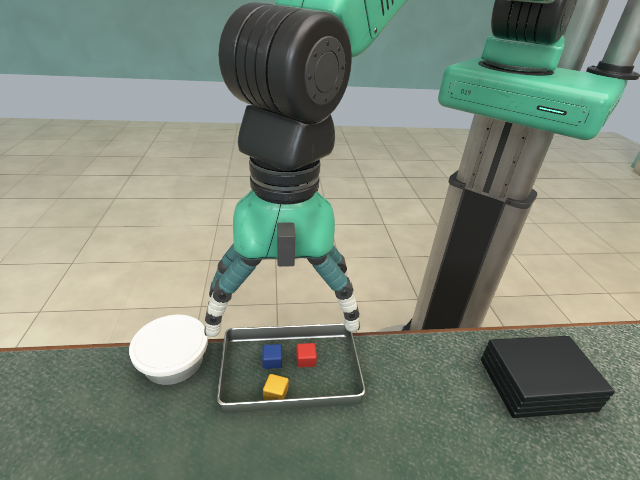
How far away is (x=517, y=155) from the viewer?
0.920 m

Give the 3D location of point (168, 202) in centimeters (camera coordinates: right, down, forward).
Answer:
(-91.9, -22.7, 235.4)

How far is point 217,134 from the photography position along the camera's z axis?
335.5cm

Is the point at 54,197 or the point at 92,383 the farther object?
the point at 54,197

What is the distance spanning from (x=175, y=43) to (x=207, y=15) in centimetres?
50.6

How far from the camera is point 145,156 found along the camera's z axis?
2888 millimetres

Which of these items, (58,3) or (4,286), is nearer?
(4,286)

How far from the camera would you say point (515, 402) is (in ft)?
1.541

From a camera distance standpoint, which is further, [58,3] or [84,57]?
[84,57]

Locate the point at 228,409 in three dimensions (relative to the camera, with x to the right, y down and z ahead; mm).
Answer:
(-108, 200, 458)

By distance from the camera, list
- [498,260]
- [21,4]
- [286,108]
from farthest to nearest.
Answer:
[21,4] → [498,260] → [286,108]

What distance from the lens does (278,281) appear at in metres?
1.816

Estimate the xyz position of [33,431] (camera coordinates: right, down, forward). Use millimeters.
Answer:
(-318, 213, 431)

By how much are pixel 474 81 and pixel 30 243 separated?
2.144m

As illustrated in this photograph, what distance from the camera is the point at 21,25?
4338mm

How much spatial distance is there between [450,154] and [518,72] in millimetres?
2718

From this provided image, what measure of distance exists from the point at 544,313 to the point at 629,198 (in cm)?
171.9

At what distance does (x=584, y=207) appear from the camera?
103.46 inches

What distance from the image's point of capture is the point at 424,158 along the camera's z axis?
3.183 meters

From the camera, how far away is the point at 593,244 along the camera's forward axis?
224.8 centimetres

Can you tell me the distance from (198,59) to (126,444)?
5.094 m

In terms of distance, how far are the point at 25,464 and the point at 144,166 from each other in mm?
2634

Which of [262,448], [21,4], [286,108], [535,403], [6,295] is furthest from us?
[21,4]
